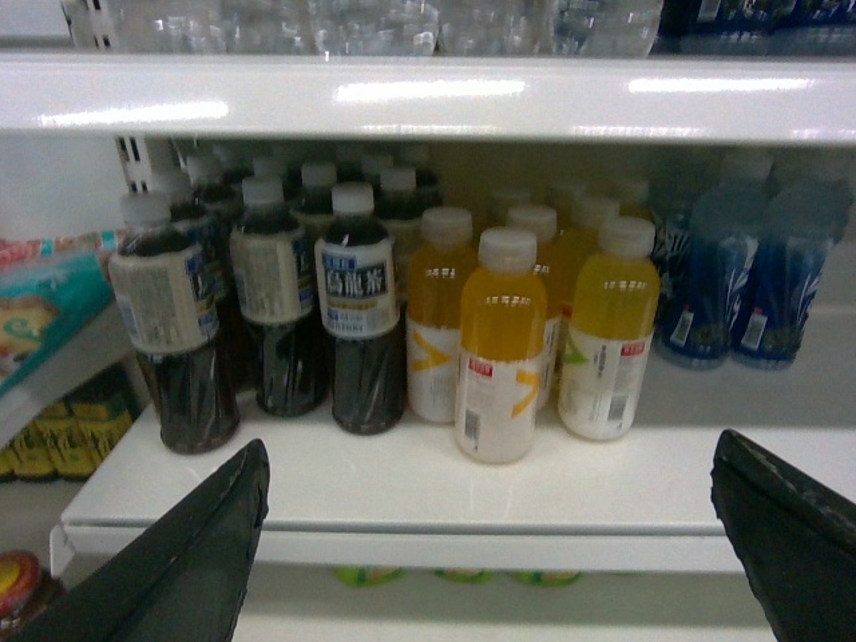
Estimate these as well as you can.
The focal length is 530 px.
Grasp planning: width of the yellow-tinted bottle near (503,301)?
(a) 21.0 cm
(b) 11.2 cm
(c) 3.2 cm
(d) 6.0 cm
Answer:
d
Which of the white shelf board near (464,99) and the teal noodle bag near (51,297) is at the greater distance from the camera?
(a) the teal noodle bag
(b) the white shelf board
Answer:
a
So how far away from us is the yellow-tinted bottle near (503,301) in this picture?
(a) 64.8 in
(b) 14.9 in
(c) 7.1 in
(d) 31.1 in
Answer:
b
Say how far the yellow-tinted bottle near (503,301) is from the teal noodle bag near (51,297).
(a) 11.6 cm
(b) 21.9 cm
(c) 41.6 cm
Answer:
c
